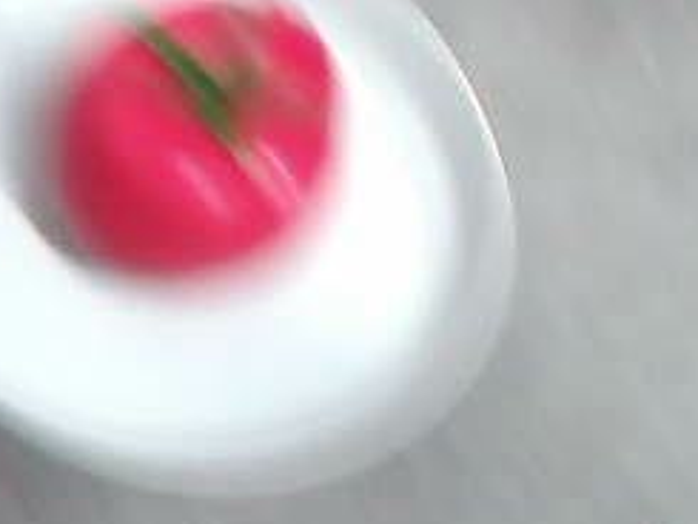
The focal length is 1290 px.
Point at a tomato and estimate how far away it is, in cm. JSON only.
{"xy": [200, 106], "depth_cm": 32.3}
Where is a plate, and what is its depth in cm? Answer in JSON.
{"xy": [274, 371], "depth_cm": 35.1}
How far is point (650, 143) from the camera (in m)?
0.428
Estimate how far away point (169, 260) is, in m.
0.332
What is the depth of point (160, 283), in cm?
35.3
